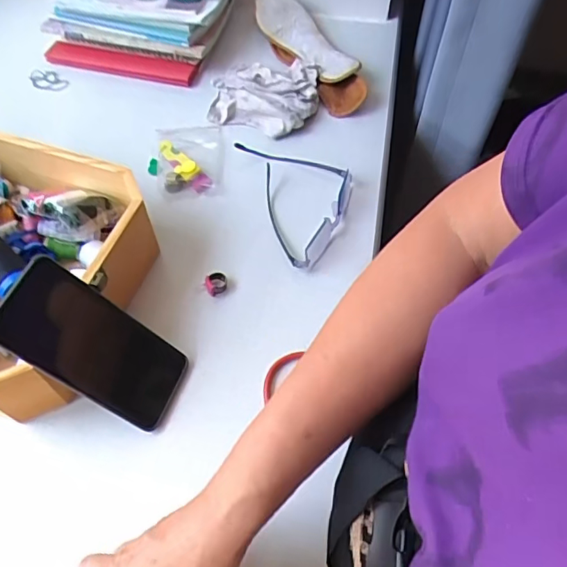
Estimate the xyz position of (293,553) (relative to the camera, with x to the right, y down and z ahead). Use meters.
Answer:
(0.010, 0.258, 0.500)

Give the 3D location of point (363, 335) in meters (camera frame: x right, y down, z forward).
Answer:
(0.047, 0.031, 0.310)

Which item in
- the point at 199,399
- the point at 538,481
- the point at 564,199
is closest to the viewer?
the point at 538,481

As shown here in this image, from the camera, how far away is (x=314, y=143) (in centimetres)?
69.7

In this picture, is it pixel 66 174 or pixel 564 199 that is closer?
pixel 564 199

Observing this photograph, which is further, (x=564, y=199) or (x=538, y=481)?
(x=564, y=199)

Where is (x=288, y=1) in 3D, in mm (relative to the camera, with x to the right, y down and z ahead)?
(7, -406, 755)

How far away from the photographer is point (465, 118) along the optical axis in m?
0.765

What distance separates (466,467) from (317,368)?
3.89 inches

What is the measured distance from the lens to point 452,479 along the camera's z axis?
0.845 ft

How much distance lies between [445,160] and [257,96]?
1.250 feet

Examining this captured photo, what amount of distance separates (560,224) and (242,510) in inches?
8.76

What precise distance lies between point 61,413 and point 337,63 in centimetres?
55.2

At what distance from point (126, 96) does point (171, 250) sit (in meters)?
0.294

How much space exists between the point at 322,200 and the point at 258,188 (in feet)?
0.252

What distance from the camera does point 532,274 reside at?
212 millimetres

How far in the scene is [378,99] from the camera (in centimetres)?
72.0

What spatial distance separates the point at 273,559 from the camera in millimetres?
499

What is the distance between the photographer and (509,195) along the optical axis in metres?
0.261

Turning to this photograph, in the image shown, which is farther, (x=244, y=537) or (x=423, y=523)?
(x=244, y=537)

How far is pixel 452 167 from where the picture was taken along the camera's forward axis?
91.3 cm

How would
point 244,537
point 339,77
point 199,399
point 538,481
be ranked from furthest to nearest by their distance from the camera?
point 339,77, point 199,399, point 244,537, point 538,481

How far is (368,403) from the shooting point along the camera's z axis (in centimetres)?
31.8
